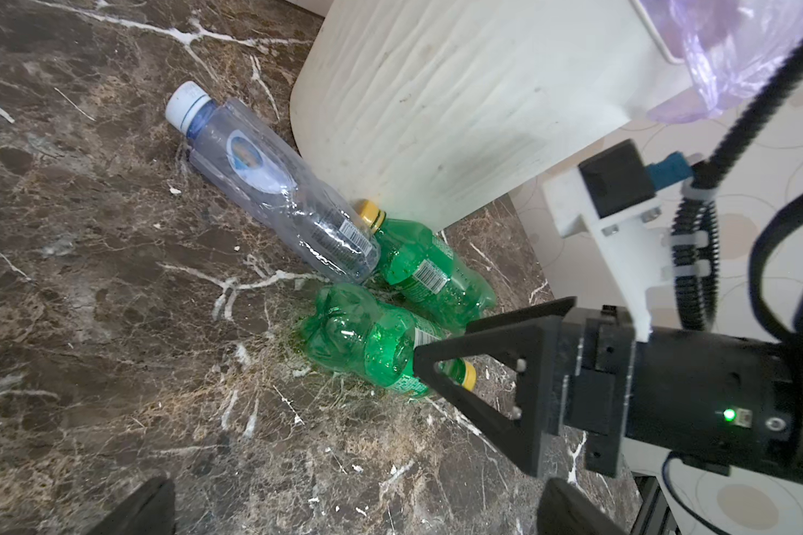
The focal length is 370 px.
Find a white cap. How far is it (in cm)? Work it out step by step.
Pixel: (190, 97)
Edges: (171, 124), (199, 87)
Apparent size = sqrt((199 - 171)**2 + (124 - 87)**2) = 46 px
True size ~ 3.1 cm
Depth = focal length * true size / apparent size = 370 * 3.1 / 46 = 24.9 cm
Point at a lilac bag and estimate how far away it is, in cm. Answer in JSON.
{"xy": [731, 16], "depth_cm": 17.5}
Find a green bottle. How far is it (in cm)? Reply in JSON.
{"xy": [361, 336], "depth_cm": 26.3}
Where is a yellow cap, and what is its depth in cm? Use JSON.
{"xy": [372, 216], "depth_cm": 32.0}
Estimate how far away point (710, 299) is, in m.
0.186
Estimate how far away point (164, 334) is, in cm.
22.9
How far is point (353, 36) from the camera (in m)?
0.273
